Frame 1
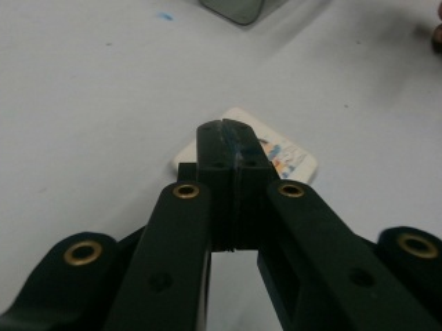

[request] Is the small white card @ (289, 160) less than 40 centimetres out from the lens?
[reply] yes
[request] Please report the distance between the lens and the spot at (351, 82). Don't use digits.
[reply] twenty-three centimetres
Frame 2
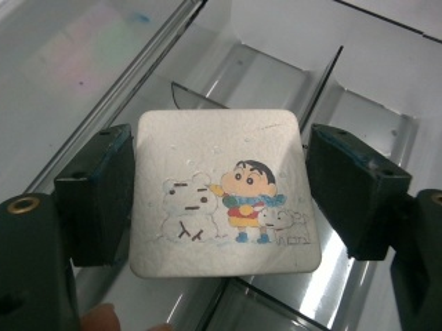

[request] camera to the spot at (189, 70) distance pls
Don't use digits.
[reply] seventeen centimetres
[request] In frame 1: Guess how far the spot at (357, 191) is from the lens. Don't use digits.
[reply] sixteen centimetres
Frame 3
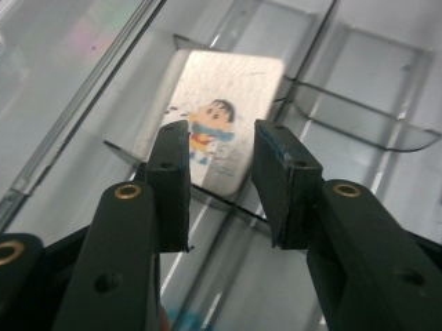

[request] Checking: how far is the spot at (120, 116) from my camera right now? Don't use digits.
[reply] fifteen centimetres
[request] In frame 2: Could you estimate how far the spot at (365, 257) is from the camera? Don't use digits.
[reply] eight centimetres
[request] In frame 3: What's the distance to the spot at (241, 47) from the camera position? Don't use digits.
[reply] sixteen centimetres
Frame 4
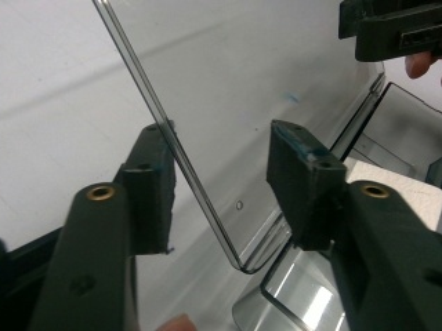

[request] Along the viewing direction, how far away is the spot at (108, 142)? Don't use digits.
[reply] seventeen centimetres
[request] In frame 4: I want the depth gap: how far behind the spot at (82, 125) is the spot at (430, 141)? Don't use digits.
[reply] nine centimetres
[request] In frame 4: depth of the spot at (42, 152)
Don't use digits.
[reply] fifteen centimetres
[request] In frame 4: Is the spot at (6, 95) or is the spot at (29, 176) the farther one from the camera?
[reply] the spot at (6, 95)
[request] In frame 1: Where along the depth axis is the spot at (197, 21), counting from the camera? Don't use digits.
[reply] twenty-three centimetres
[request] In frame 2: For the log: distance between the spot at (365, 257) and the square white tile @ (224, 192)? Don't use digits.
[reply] four centimetres
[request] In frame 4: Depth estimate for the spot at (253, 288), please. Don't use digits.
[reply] fourteen centimetres
